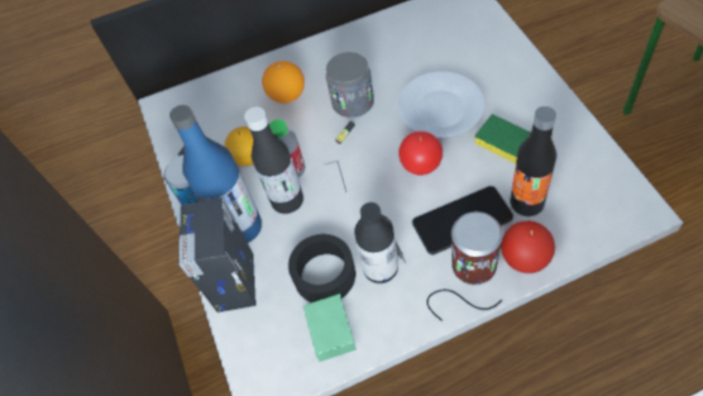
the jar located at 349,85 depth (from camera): 114 centimeters.
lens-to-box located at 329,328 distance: 96 centimeters.
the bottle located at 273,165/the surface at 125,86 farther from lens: The surface at 125,86.
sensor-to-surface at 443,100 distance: 121 centimeters.
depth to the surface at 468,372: 177 centimeters.
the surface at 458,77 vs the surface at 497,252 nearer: The surface at 497,252.
